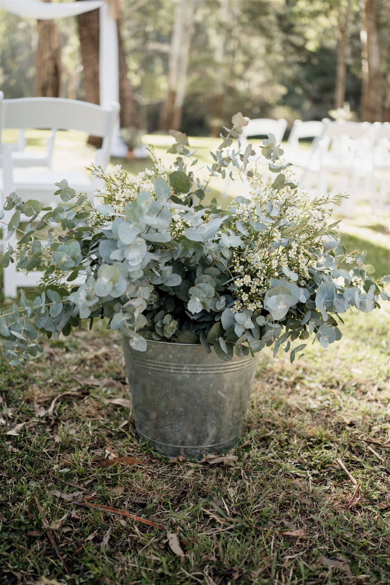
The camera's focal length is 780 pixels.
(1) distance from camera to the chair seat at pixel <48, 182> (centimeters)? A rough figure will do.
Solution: 357cm
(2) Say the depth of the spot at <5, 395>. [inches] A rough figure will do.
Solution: 110in
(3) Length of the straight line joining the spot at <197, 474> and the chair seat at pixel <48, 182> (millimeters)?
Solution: 1649mm
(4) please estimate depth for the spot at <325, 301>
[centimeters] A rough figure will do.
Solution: 243cm
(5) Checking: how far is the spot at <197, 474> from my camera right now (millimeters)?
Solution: 2549mm
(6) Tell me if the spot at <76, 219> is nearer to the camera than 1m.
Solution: No
